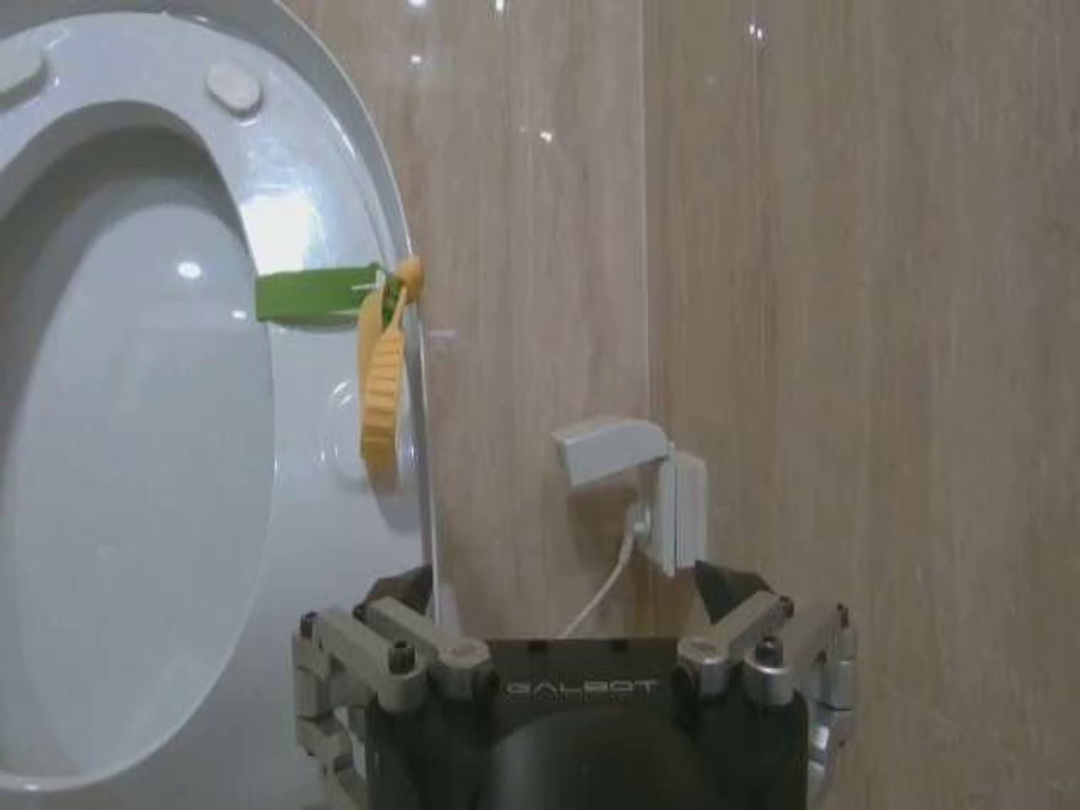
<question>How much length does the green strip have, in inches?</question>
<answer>Approximately 2.6 in.</answer>
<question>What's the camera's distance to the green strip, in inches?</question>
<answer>12.4 in from the camera.</answer>
